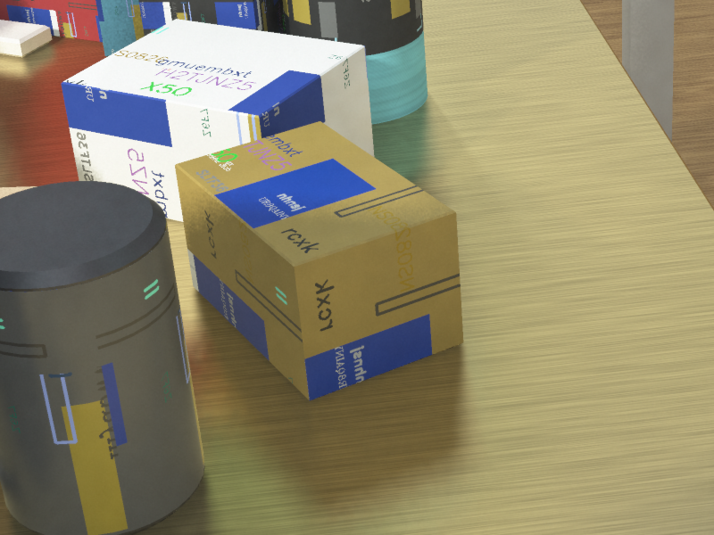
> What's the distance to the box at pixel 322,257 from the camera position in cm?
about 59.1 centimetres
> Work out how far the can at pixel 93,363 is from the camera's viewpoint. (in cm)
about 51.1 centimetres
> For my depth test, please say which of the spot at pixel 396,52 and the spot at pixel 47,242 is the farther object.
the spot at pixel 396,52
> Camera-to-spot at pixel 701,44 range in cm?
about 289.4 centimetres
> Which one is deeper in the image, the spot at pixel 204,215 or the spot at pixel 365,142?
the spot at pixel 365,142
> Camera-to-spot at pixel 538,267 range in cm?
about 69.6 centimetres
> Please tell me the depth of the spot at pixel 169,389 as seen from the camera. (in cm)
about 53.6 centimetres
